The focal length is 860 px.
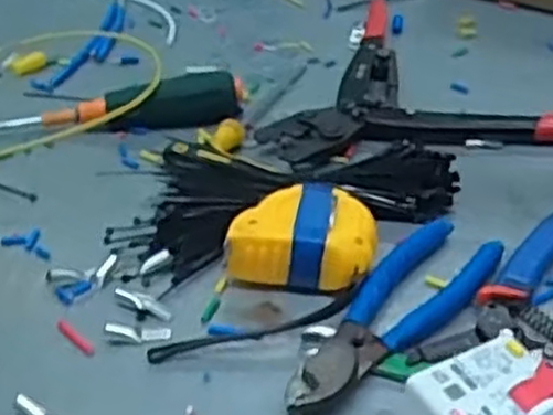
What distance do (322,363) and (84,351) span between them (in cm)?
11.7

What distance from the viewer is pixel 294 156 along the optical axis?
551 mm

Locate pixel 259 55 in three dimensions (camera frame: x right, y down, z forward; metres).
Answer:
(-0.013, -0.120, 0.692)

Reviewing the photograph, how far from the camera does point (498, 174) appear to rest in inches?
21.43

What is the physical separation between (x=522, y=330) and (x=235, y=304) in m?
0.143

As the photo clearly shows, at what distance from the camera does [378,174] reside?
19.56 inches

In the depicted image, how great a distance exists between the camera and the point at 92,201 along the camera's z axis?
49.9 centimetres

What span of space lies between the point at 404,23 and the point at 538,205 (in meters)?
0.262

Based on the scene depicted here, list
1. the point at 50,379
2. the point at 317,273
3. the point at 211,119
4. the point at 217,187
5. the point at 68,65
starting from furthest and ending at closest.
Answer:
the point at 68,65 > the point at 211,119 > the point at 217,187 > the point at 317,273 > the point at 50,379

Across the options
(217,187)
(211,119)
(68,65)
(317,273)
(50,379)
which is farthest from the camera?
(68,65)

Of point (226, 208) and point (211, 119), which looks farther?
point (211, 119)

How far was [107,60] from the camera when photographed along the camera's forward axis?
69.1 cm

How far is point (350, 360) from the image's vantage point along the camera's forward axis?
1.277ft

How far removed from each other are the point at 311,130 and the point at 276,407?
0.234 metres

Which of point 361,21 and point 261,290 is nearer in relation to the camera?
point 261,290

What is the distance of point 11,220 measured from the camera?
1.656 feet

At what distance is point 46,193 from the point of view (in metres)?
0.524

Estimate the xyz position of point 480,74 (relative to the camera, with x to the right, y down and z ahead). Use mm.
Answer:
(155, -101, 658)

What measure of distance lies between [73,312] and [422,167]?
214 millimetres

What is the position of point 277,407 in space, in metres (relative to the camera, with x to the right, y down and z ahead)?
(0.000, 0.089, 0.380)

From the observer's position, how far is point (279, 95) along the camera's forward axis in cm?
64.2

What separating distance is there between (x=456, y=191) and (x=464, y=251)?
0.151 feet

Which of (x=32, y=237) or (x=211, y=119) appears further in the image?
(x=211, y=119)
